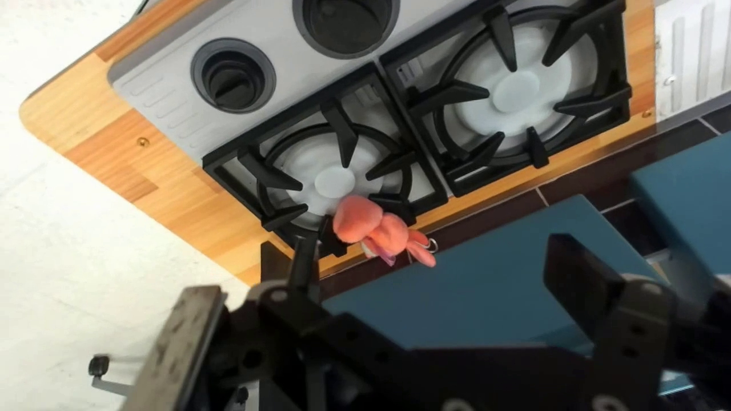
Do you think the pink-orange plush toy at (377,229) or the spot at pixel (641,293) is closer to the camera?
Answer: the spot at pixel (641,293)
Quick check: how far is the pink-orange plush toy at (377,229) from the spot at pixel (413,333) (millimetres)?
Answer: 89 millimetres
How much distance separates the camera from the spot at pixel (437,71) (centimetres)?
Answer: 26.0 centimetres
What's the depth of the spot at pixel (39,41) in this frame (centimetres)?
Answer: 75.8 centimetres
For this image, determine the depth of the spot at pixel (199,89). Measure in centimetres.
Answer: 25.1 centimetres
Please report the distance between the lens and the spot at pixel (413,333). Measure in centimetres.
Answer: 32.6 centimetres
